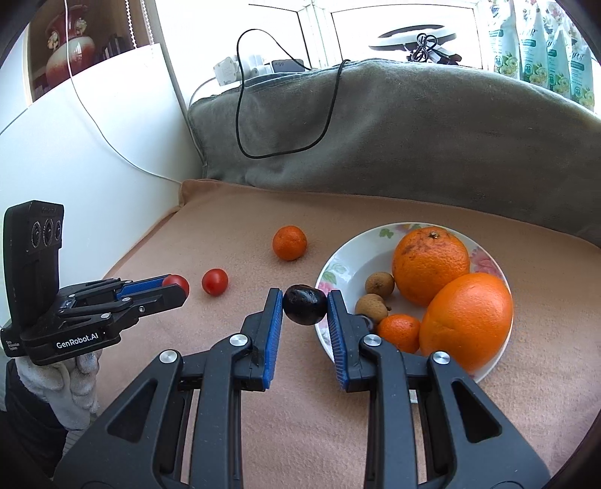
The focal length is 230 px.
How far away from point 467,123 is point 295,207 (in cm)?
26.5

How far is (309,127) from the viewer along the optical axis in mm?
286

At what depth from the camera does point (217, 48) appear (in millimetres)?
400

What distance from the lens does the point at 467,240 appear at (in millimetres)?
192

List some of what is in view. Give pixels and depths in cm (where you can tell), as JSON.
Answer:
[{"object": "white wall", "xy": [94, 157]}, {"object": "dark plum", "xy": [305, 305], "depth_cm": 11.5}, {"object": "floral plate", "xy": [338, 264], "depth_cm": 21.7}, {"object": "small mandarin", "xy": [398, 332], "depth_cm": 14.2}]

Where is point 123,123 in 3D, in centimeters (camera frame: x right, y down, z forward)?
(-34.0, -21.5, 30.2)

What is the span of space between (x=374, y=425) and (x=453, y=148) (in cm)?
26.1

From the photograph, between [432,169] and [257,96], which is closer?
[432,169]

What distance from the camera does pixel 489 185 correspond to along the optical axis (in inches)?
8.05

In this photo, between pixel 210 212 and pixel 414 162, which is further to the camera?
pixel 210 212

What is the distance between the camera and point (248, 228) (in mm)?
341

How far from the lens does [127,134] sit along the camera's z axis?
31.9 cm

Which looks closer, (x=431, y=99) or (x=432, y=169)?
(x=431, y=99)

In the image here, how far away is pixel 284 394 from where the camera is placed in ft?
0.504

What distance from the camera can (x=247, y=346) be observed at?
0.075m

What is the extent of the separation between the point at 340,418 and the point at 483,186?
0.283m

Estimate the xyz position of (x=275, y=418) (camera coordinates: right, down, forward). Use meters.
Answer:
(-0.020, 0.139, 0.137)

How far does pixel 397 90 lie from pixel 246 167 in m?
0.307
